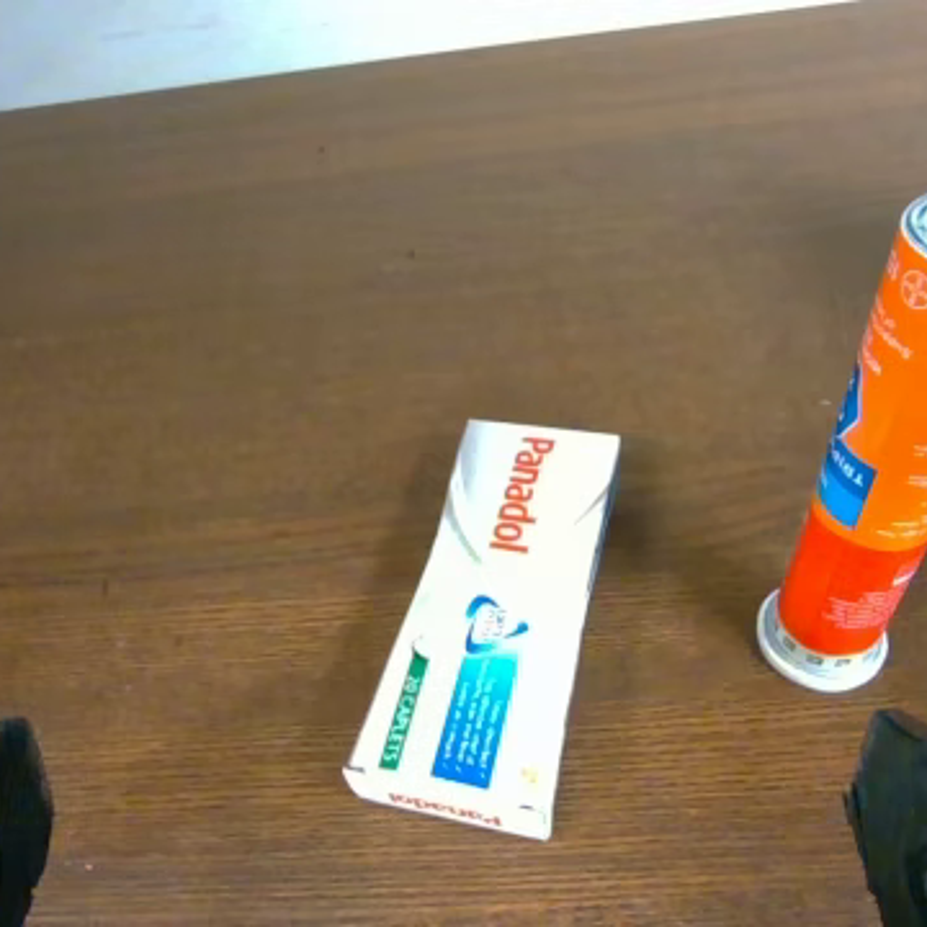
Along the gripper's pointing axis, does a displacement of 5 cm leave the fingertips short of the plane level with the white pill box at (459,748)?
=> yes
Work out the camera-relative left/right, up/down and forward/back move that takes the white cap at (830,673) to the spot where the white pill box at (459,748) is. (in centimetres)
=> 10.1 left / 1.2 down / 2.4 back
